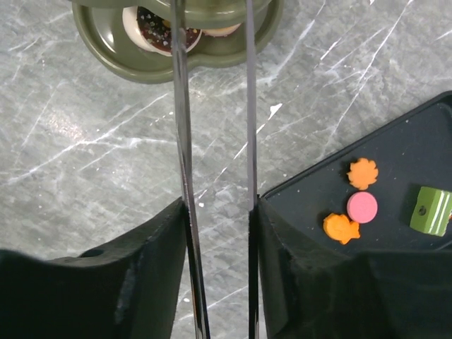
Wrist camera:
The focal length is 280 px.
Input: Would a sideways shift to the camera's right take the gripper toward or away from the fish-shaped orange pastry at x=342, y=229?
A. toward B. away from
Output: A.
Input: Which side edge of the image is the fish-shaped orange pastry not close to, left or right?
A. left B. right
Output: A.
